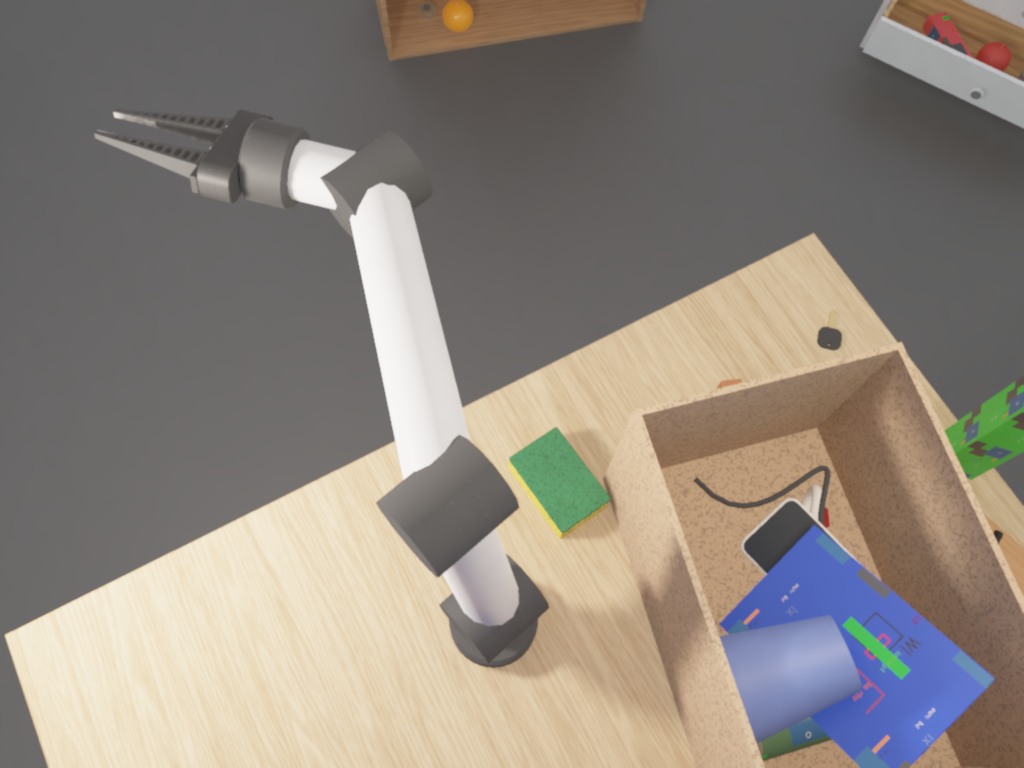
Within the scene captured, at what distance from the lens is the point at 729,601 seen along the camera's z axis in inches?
37.02

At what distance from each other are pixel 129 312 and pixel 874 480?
65.49 inches

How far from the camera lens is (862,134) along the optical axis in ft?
7.350

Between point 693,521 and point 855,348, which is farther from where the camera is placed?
point 855,348

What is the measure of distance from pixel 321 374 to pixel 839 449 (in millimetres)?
1257

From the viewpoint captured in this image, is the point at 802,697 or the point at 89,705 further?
the point at 89,705

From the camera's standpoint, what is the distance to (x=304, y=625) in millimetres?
923

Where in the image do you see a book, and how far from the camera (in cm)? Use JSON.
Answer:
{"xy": [881, 647], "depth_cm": 76.8}

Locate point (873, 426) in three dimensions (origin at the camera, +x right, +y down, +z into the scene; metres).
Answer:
(0.361, 0.042, 0.892)

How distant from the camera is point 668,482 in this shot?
0.987 m

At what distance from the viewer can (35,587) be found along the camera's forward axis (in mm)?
1773

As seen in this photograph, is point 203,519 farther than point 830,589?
Yes

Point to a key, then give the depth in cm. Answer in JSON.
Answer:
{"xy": [829, 335], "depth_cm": 106.0}

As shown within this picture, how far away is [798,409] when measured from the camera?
0.917m

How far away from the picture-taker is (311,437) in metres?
1.905

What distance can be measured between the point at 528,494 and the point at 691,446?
0.183 meters

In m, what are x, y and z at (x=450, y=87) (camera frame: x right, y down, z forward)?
(-0.156, -0.752, 2.262)

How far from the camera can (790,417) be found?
93.8cm

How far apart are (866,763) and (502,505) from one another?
0.399 metres
